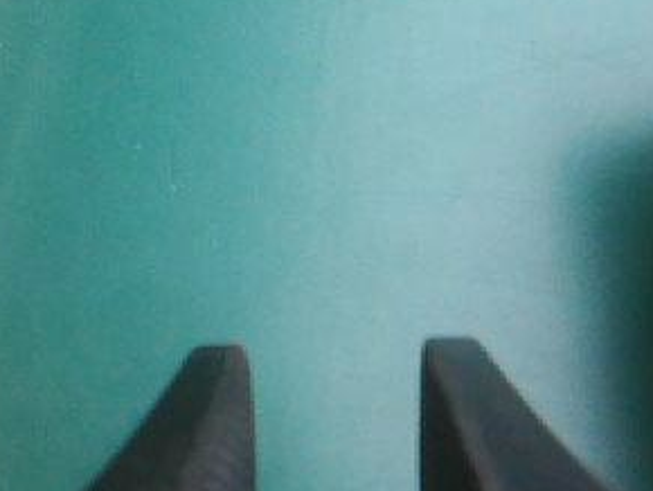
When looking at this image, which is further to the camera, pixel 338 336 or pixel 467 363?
pixel 338 336

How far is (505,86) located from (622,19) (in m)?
0.036

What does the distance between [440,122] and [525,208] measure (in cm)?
2.8

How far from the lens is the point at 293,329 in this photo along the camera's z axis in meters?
0.248

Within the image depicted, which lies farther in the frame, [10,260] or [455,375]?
[10,260]

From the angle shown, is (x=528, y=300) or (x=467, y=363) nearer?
(x=467, y=363)

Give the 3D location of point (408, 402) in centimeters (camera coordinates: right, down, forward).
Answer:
(1.8, 3.4, 24.8)

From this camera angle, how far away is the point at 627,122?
10.47 inches

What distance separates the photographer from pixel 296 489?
242 millimetres

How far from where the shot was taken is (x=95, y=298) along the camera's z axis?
24.5cm

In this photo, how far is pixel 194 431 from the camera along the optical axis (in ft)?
0.319

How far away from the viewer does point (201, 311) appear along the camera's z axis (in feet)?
0.809

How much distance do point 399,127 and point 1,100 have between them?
9.1cm

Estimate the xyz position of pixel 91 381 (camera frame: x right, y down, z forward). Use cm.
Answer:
(-5.0, 2.9, 24.1)

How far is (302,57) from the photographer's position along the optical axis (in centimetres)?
26.0

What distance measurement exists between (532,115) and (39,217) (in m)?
0.116

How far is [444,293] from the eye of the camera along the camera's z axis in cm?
25.3

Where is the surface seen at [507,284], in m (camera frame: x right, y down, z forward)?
(0.041, 0.009, 0.255)

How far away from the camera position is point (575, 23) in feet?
0.883

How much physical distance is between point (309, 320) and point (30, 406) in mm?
62

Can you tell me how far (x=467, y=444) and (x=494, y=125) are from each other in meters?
0.176
